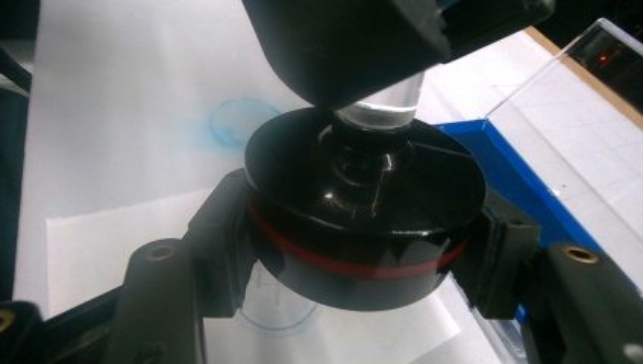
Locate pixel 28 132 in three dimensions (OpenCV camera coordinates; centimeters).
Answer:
(-13.8, -2.3, 15.4)

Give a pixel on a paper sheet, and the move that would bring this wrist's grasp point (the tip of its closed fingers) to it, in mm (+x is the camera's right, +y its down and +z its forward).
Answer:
(114, 234), offset (-95, 15, 24)

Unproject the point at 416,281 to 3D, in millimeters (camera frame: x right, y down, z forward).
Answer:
(22, 23, 76)

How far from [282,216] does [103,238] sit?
0.335 ft

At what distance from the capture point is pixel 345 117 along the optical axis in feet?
0.248

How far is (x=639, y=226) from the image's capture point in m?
0.234

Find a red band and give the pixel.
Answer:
(373, 272)

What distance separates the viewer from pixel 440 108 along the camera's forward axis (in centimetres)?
25.7

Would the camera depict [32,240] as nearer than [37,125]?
Yes

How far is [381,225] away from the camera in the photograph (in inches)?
2.72

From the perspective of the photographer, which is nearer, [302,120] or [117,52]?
[302,120]

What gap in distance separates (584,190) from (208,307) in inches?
11.03

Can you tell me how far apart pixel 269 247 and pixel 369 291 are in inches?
1.02

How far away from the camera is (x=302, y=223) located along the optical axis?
0.071 meters

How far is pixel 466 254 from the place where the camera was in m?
0.087

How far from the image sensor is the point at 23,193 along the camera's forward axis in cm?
13.6

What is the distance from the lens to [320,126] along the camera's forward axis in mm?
93

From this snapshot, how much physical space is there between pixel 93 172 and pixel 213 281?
0.114 meters

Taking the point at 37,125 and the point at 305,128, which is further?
the point at 37,125
